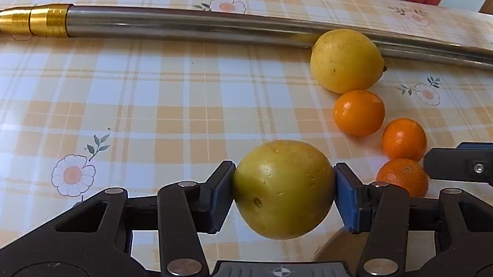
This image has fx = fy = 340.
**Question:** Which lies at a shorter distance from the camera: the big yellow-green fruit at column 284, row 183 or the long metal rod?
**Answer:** Pretty sure it's the big yellow-green fruit.

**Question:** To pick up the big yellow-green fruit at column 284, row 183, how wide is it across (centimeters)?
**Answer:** Just about 3.9 centimetres.

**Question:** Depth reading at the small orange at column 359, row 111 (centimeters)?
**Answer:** 24.3 centimetres.

